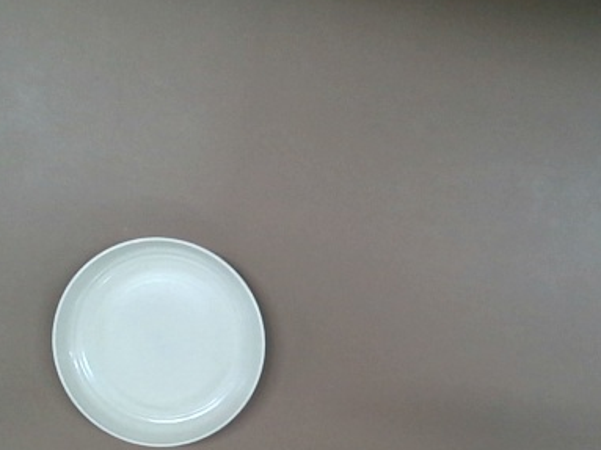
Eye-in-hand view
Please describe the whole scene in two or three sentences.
An empty, whitish round plate with a raised rim lies toward the lower left of the view. The surface beneath it is a plain greyish brown and is otherwise bare. The upper right corner of the image is somewhat darker than the rest.
how wide would u say the beige plate at <159, 341> is
About 0.200 m.
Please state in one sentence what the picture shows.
The picture shows a round, pale plate resting on a plain greyish-brown surface.
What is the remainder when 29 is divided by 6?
The remainder is 5.
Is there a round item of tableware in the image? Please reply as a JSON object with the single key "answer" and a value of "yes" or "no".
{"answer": "yes"}
